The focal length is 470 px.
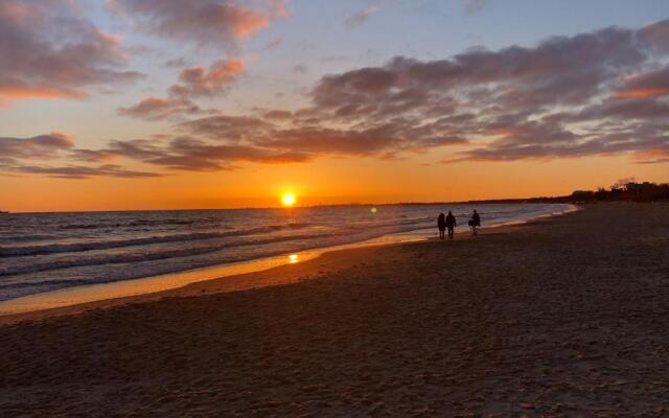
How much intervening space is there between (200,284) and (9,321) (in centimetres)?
720

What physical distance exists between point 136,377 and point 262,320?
14.1ft

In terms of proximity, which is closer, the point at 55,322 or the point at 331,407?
the point at 331,407

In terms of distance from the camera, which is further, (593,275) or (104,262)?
(104,262)

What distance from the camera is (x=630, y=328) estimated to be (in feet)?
33.3

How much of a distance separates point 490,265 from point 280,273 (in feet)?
31.6

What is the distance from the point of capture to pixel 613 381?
7.20 metres

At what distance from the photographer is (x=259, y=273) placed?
23141mm

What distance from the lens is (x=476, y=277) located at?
17906mm

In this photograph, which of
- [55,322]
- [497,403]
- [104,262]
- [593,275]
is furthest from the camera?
[104,262]

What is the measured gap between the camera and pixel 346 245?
40094 mm

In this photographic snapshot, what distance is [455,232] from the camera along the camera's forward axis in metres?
48.8

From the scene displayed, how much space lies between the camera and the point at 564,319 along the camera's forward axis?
36.8 ft

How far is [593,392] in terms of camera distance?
22.5ft

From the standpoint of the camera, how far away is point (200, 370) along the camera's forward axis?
8758 millimetres

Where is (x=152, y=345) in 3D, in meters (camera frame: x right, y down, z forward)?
(-4.16, 3.11, 10.75)

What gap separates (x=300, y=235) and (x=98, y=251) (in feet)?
71.1

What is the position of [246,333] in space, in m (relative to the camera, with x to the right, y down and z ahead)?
(-2.11, 2.98, 11.26)

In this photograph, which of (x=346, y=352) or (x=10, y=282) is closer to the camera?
(x=346, y=352)

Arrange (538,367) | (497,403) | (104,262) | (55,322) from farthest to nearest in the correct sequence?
(104,262) → (55,322) → (538,367) → (497,403)

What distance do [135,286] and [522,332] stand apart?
16.8 m

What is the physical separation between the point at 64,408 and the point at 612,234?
38.0 meters

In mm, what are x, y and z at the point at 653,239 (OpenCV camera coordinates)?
(20485, 1978, 30234)
